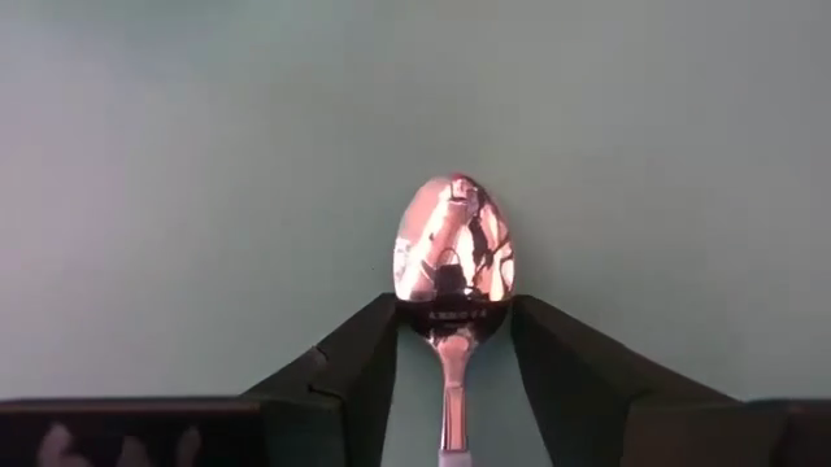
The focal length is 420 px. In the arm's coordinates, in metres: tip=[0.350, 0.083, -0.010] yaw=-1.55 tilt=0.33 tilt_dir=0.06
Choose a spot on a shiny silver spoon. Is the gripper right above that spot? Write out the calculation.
Shiny silver spoon: pixel (453, 260)
Going straight down, the gripper lands at: (458, 310)
Gap right in the picture ≈ -0.003 m
Gap up in the picture ≈ 0.014 m
Picture right, in the arm's axes = (cos(yaw), sin(yaw)) = (cos(-1.55), sin(-1.55)) = (0.021, -1.000)
Picture up, in the arm's axes = (-sin(yaw), cos(yaw)) = (1.000, 0.021)
Move = gap right · picture right + gap up · picture up = -0.003 · (0.021, -1.000) + 0.014 · (1.000, 0.021) = (0.014, 0.003) m
Target = tip + move = (0.350, 0.083) + (0.014, 0.003) = (0.364, 0.086) m
Distance to move = √(0.014² + 0.003²) = 0.014 m
Lined up (within 0.02 m)? 0.014 < 0.02, so yes
